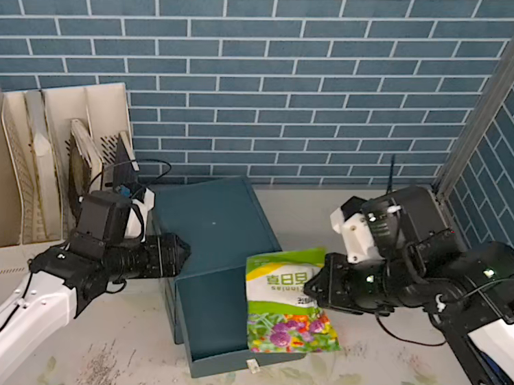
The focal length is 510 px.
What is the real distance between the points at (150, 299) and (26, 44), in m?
0.56
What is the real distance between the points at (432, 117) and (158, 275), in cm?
76.8
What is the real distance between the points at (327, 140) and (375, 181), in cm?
21.0
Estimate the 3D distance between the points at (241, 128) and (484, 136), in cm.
53.7
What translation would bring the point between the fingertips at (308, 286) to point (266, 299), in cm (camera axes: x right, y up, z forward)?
-5.9, -2.0, 0.3
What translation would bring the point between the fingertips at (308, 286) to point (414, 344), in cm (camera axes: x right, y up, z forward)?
8.4, -5.0, -14.4
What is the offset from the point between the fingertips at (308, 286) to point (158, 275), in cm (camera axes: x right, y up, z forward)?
-21.3, 1.3, 3.3
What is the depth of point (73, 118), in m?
1.07
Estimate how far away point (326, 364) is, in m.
0.95
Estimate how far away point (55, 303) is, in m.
0.56
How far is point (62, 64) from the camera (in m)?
1.02
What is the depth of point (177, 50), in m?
1.00
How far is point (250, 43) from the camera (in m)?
0.98
